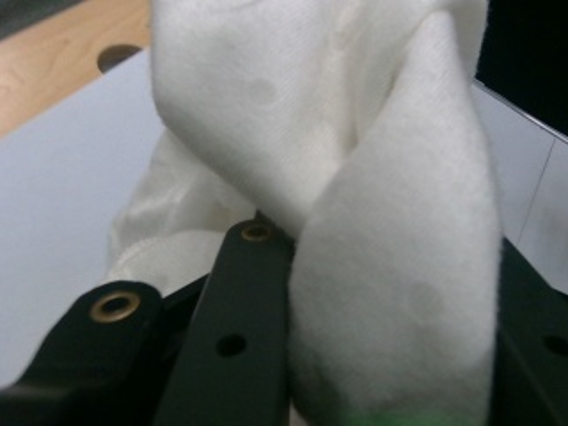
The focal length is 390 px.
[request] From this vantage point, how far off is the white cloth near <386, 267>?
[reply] 0.060 m
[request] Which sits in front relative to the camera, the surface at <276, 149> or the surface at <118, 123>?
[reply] The surface at <276, 149>
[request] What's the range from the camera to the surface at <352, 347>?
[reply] 0.062 m
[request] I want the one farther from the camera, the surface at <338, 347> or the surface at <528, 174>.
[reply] The surface at <528, 174>
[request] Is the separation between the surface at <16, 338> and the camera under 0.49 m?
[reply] Yes
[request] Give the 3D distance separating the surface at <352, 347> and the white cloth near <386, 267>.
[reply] 0.014 m
